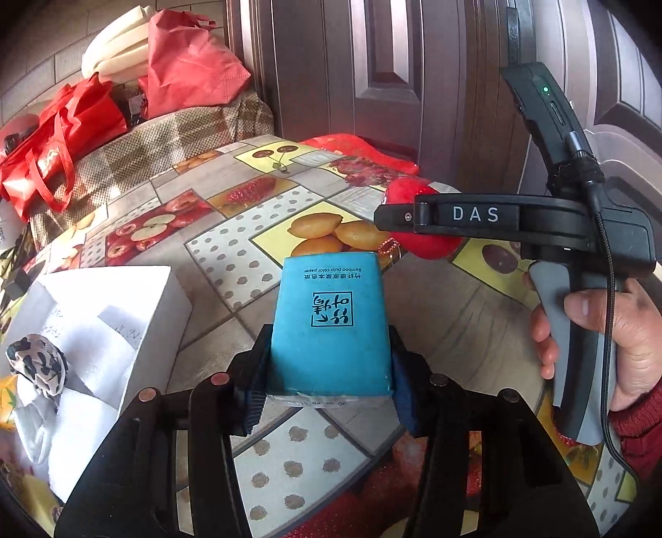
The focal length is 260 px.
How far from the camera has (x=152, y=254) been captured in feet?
0.77

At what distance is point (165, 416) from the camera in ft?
0.20

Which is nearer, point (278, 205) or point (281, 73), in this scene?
point (278, 205)

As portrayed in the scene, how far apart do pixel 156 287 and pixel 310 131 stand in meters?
0.70

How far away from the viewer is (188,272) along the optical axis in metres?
0.21

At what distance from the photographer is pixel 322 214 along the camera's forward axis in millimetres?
264

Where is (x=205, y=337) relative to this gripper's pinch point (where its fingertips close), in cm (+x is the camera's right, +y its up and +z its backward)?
(-8.6, -1.2, -3.2)

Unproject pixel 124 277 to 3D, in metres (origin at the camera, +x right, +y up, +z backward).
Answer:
(-0.162, -0.005, -0.156)

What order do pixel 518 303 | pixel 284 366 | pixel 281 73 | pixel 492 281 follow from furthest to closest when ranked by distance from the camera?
1. pixel 281 73
2. pixel 492 281
3. pixel 518 303
4. pixel 284 366

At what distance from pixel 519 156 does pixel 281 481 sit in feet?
1.50

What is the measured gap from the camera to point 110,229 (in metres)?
0.29

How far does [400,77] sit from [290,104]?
31.6 centimetres

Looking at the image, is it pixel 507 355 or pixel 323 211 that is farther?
pixel 323 211

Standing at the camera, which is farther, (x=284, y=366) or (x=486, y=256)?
(x=486, y=256)

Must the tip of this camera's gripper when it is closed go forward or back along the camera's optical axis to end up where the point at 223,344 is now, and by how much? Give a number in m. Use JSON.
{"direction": "forward", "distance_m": 0.028}

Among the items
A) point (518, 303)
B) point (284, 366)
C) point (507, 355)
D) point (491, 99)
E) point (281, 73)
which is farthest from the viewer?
point (281, 73)

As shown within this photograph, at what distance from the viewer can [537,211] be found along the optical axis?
0.07 meters

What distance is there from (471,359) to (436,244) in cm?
7.8

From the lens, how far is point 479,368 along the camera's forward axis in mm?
132

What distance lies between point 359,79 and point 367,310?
0.71 metres

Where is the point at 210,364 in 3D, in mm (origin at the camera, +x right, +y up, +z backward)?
(-77, -61, -146)

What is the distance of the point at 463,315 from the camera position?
16.3 centimetres

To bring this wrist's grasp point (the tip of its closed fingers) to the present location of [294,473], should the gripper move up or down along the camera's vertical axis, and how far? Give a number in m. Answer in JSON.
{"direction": "down", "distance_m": 0.067}

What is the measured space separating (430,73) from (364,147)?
0.29 metres

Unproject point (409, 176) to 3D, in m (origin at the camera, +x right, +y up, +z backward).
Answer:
(0.111, 0.128, -0.315)

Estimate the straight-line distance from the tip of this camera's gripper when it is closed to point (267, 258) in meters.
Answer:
0.12

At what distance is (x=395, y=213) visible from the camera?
156mm
